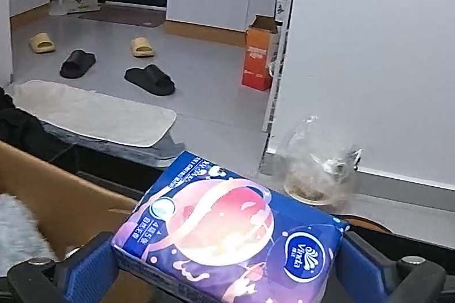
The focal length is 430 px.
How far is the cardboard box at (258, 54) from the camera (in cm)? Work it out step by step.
Actual span ≈ 31.4 cm
Opposite edges: (255, 89), (263, 16)
Span in the image = √((263 − 255)² + (89 − 16)²) = 73 px
Distance from the camera = focal length × actual span / span in the image = 430 × 31.4 / 73 = 185.0 cm
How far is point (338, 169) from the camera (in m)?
1.105
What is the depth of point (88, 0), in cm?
279.8
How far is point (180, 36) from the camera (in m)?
2.339
